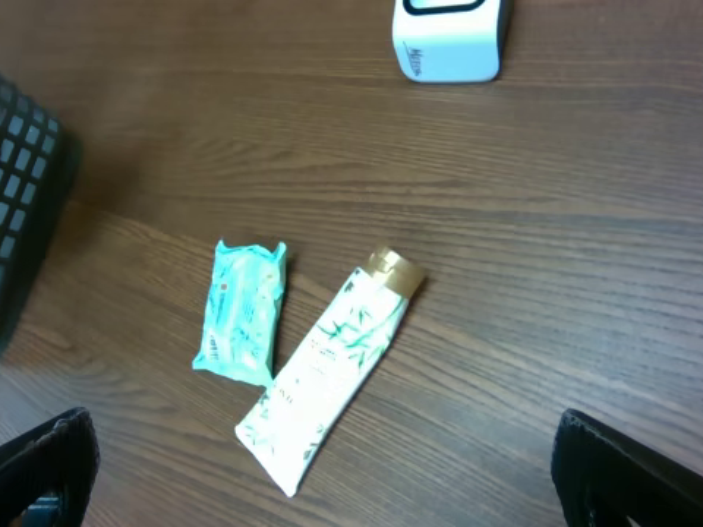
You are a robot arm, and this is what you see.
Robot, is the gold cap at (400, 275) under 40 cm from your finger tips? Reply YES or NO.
YES
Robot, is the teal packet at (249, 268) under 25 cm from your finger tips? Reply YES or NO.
NO
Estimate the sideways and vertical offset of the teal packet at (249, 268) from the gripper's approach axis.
6.9 cm to the left, 11.6 cm down
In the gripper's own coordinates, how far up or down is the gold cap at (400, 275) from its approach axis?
9.1 cm down
